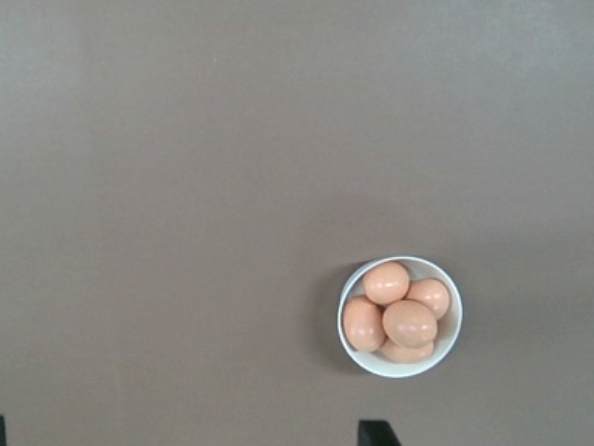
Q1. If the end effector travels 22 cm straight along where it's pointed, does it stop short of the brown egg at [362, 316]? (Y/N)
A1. Y.

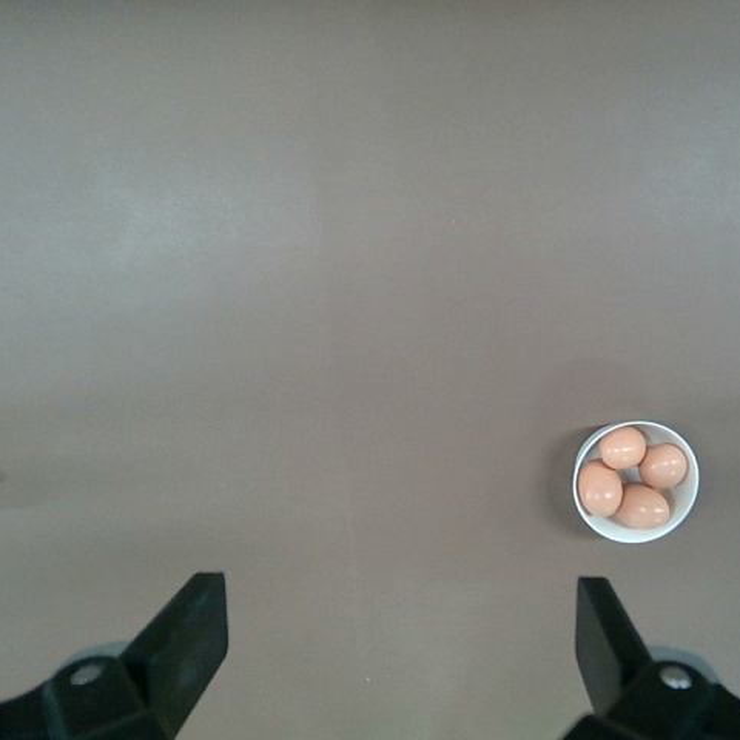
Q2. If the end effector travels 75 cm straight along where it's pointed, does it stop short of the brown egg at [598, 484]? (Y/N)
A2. N.

